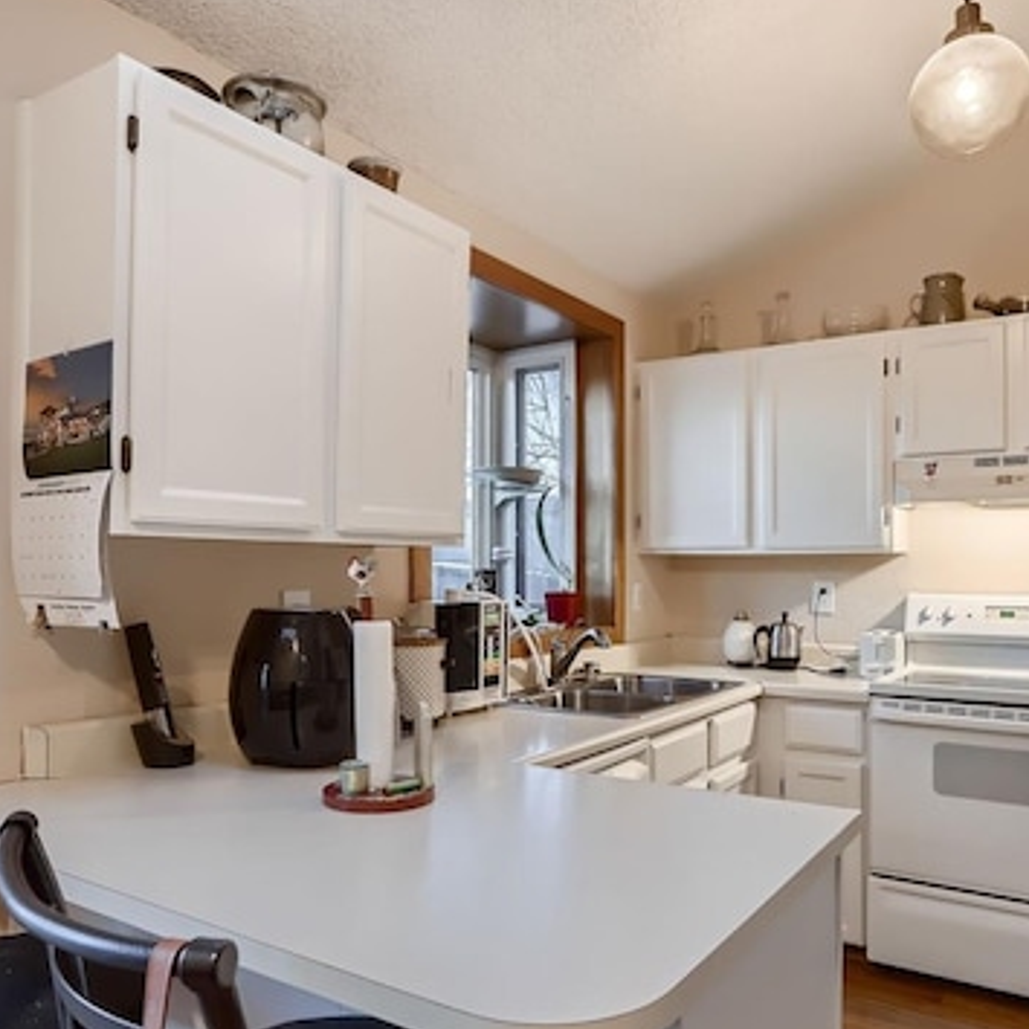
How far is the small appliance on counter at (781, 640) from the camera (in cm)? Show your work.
Opposite edges: (783, 611), (783, 669)
Actual size ~ 23.0 cm
Apparent size = 669 - 611 = 58 px
Focal length ~ 880 px
Depth = focal length * actual size / apparent size = 880 * 23.0 / 58 = 349.0 cm
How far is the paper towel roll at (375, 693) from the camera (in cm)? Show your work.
Opposite edges: (375, 619), (379, 787)
Actual size ~ 28.0 cm
Apparent size = sqrt((379 - 375)**2 + (787 - 619)**2) = 168 px
Depth = focal length * actual size / apparent size = 880 * 28.0 / 168 = 146.7 cm
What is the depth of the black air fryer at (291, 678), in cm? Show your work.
Opposite edges: (289, 608), (289, 768)
Actual size ~ 30.6 cm
Apparent size = 768 - 608 = 160 px
Depth = focal length * actual size / apparent size = 880 * 30.6 / 160 = 168.3 cm
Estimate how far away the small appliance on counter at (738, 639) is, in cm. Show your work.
Opposite edges: (740, 611), (738, 666)
Actual size ~ 21.9 cm
Apparent size = sqrt((740 - 738)**2 + (666 - 611)**2) = 55 px
Depth = focal length * actual size / apparent size = 880 * 21.9 / 55 = 350.4 cm
